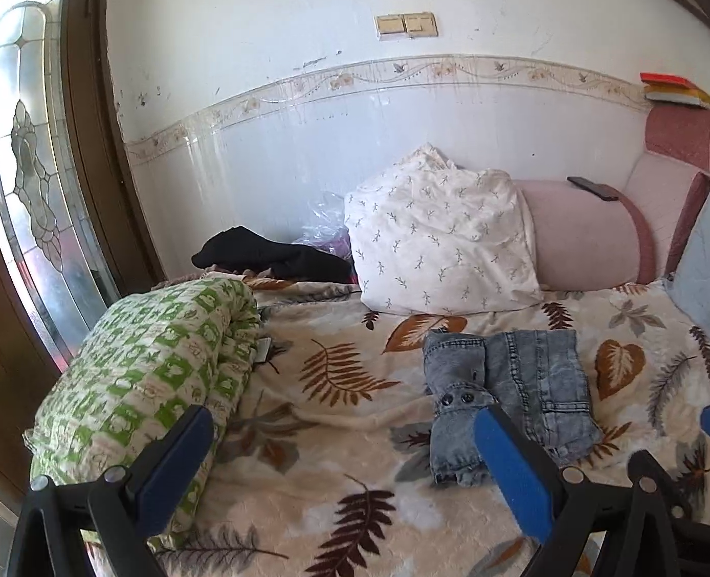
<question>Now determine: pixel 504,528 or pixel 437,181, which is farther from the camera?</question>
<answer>Pixel 437,181</answer>
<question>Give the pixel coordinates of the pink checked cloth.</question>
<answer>No pink checked cloth in this image</answer>
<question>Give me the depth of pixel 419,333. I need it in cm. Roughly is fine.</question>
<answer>55 cm</answer>
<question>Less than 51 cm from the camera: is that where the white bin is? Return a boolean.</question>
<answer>Not found</answer>
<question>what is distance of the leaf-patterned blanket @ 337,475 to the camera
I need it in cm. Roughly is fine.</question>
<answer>32 cm</answer>
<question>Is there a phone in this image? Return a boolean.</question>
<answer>True</answer>
